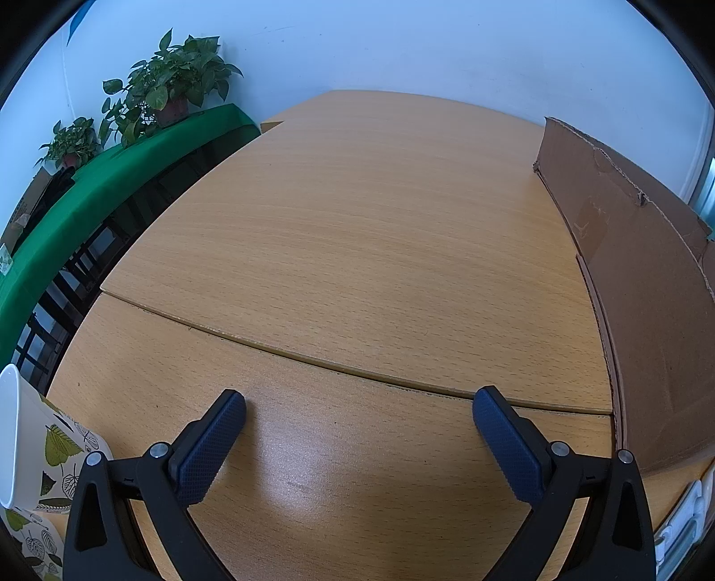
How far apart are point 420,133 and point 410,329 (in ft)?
1.06

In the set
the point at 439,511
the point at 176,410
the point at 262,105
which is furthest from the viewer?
the point at 262,105

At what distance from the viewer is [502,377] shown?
117mm

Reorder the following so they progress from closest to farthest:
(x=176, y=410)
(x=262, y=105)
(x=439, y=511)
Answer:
1. (x=439, y=511)
2. (x=176, y=410)
3. (x=262, y=105)

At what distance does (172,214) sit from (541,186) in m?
0.40

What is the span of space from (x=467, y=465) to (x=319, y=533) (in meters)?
0.07

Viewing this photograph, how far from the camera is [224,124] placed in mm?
672

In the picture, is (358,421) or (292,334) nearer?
(358,421)

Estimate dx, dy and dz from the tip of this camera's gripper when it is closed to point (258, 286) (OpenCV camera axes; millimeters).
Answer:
(-58, -48, 23)

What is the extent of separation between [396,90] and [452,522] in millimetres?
859

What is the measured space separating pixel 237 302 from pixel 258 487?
0.328 feet

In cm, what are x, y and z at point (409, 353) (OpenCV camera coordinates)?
(2.4, 2.1, 12.8)

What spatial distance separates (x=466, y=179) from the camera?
23.3cm

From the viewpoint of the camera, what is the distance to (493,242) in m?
0.17

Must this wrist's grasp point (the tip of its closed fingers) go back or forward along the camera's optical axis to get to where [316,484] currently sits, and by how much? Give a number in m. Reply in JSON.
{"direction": "back", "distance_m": 0.038}

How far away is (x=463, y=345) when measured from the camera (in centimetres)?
12.9

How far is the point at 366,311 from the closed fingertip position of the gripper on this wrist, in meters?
0.04

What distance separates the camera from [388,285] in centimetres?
15.2

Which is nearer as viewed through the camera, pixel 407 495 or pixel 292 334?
pixel 407 495

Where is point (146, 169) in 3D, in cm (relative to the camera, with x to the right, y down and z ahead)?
(-54.3, -36.1, 47.6)

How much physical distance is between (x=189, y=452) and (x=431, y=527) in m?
0.09

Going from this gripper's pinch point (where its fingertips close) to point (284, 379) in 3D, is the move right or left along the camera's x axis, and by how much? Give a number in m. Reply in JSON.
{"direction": "left", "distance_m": 0.034}

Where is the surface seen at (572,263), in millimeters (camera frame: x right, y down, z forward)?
(169, -37, 166)

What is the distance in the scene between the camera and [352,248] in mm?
171

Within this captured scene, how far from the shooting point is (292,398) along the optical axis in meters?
0.12

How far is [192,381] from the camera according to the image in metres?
0.12

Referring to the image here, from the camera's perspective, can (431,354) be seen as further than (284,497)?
Yes
